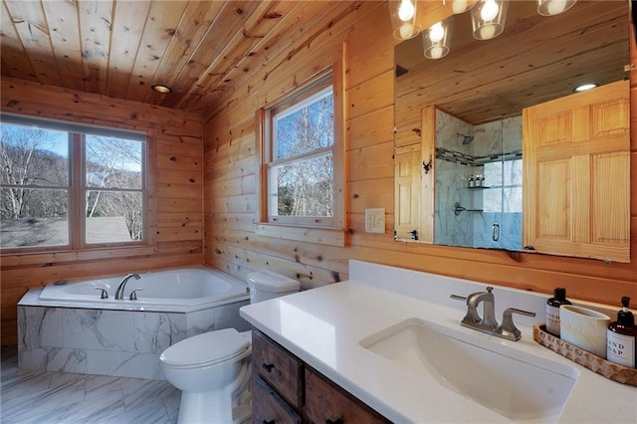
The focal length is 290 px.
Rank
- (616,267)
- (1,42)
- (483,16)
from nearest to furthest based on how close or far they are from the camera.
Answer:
1. (616,267)
2. (483,16)
3. (1,42)

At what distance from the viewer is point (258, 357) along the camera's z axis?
3.40 feet

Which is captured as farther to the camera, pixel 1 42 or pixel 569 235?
pixel 1 42

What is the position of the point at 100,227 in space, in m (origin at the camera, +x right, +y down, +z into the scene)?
(-2.20, 0.16, 2.89)

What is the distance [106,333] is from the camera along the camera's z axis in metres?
2.04

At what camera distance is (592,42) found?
0.83m

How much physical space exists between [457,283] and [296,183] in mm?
1313

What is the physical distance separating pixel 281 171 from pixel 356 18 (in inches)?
44.4

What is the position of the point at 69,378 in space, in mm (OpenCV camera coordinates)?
(-1771, 1184, 2039)

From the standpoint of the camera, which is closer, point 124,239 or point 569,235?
point 569,235

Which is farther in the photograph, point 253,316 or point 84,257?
point 84,257

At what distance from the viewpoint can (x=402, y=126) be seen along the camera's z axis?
49.9 inches

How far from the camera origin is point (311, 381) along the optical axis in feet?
2.58

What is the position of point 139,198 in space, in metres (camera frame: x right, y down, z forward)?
(-1.93, -0.14, 3.10)

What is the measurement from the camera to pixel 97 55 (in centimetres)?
213

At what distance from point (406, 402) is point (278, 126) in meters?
2.05

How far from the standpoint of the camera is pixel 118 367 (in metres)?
2.05

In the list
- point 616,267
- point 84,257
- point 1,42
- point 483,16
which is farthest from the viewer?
point 84,257

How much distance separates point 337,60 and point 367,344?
142 cm

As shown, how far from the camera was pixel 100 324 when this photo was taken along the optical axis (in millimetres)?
2043

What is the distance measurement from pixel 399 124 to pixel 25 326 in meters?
2.90

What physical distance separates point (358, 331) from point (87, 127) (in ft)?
10.7

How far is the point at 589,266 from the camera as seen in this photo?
814 mm
